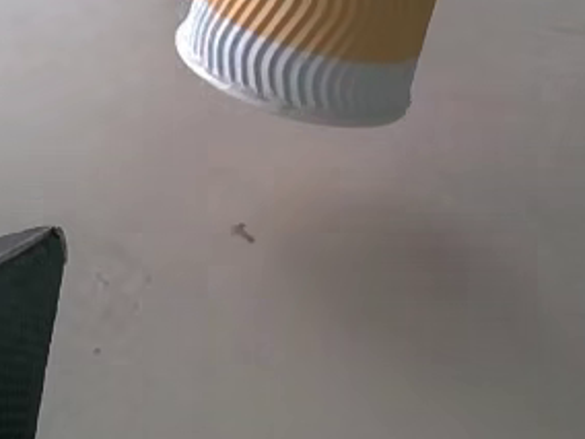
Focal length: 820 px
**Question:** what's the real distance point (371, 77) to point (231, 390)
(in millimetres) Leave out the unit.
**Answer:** 96

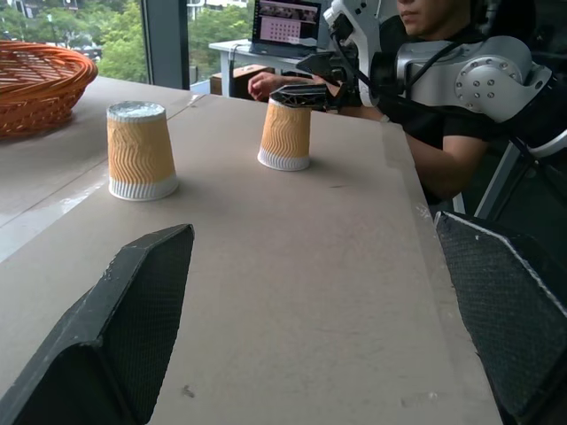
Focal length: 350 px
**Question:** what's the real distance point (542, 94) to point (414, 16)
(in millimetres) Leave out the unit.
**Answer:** 520

